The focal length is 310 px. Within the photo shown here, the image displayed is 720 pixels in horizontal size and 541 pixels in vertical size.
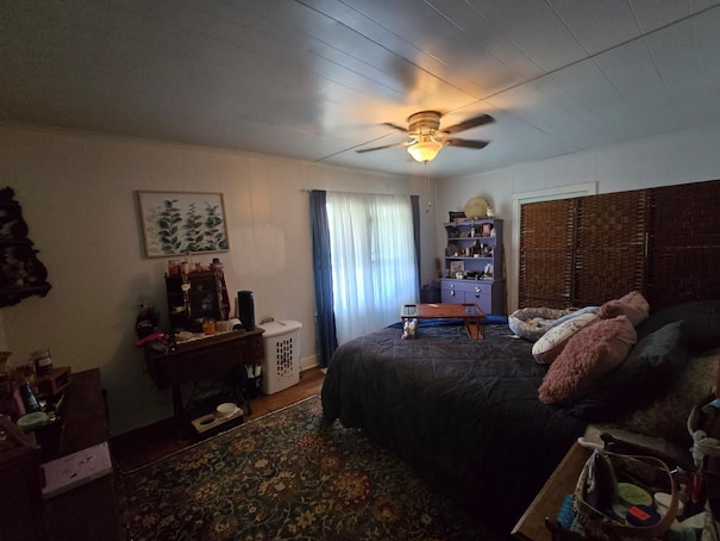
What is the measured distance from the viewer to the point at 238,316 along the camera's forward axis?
2.97 metres

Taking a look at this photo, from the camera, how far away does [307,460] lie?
6.95 feet

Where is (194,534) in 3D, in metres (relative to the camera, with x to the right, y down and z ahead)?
(-0.87, 1.38, 1.61)

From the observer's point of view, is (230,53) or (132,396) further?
(132,396)

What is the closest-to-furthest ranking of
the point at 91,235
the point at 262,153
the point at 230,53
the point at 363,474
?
1. the point at 230,53
2. the point at 363,474
3. the point at 91,235
4. the point at 262,153

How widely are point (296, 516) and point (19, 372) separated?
5.59 ft

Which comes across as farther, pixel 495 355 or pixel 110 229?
pixel 110 229

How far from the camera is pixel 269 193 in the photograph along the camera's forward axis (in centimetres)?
332

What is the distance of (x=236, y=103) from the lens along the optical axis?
1.96m

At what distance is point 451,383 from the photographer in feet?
5.78

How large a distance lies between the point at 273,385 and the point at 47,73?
2712 mm

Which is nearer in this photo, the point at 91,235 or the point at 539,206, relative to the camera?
the point at 91,235

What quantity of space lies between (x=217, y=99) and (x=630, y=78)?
2437 millimetres

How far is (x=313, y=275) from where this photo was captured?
12.1 feet

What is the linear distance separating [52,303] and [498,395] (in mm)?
3054

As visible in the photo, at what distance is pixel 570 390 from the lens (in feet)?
4.54

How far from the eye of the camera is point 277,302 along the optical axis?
3451mm

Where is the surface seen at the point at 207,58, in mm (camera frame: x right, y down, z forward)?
(-712, -986, 1484)

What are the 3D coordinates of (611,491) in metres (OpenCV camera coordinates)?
(0.66, 0.58, 0.81)

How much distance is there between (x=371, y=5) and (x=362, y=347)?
78.0 inches

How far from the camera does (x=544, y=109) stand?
226 centimetres

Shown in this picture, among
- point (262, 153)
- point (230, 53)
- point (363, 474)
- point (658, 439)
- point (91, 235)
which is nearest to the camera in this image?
point (658, 439)

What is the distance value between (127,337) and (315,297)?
182 centimetres
